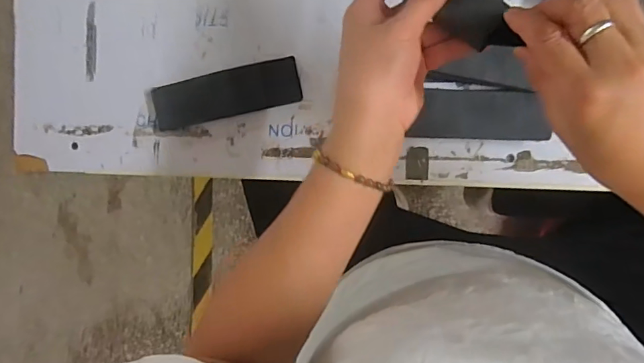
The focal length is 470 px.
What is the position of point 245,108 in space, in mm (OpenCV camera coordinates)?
(-78, -75, 486)

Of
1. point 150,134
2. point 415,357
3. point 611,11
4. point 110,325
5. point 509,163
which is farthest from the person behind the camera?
point 110,325

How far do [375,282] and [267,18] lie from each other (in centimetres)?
28.3

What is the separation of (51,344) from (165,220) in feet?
1.62

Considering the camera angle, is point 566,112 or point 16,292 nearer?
point 566,112

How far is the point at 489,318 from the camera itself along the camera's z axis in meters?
0.29

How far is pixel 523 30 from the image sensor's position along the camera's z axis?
28.6 centimetres

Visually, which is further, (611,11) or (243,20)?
(243,20)

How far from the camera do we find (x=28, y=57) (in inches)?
20.48

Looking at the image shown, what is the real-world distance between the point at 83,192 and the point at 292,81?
1118 mm

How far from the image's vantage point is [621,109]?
251mm

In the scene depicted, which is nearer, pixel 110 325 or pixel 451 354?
pixel 451 354

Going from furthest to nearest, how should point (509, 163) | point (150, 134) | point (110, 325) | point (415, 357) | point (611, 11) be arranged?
point (110, 325) > point (150, 134) > point (509, 163) > point (611, 11) > point (415, 357)

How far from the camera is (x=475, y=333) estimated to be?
0.881 ft

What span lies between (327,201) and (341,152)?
0.118 feet

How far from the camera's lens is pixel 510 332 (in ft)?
0.90

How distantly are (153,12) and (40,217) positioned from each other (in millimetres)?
1139

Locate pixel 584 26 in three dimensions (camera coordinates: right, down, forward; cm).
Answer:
(14.6, -8.6, 26.0)

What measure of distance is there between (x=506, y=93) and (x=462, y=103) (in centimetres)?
3.9

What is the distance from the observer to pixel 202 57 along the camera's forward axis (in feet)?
1.60

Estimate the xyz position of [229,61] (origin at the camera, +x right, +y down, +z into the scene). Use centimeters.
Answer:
(-9.4, -12.1, 48.3)

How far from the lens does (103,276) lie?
137.6cm

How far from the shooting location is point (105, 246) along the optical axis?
4.501 ft
